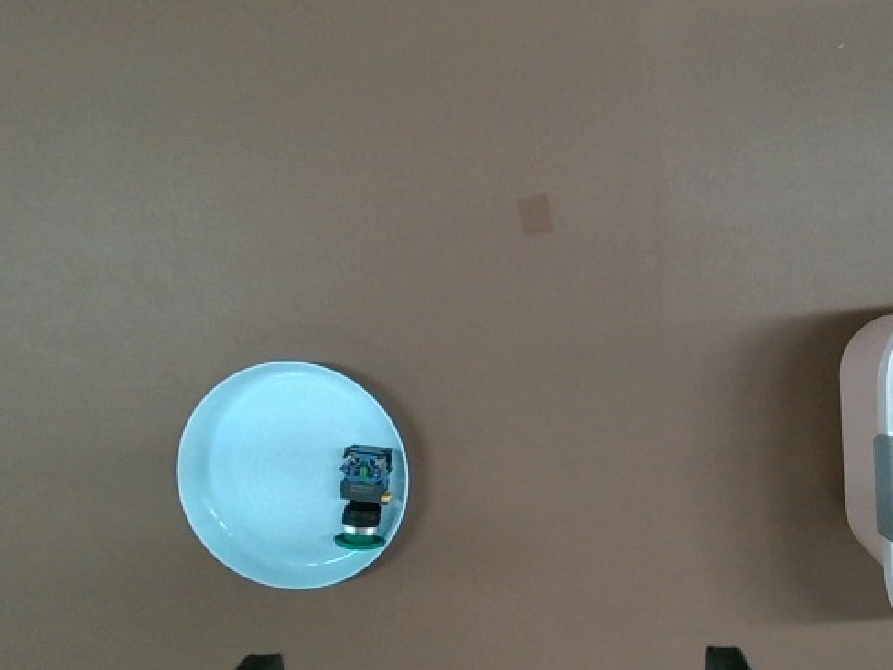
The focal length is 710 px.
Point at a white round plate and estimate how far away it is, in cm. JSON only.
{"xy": [268, 436], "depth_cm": 57.4}
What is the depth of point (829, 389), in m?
0.565
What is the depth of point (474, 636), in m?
0.593
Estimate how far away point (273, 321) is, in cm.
56.6
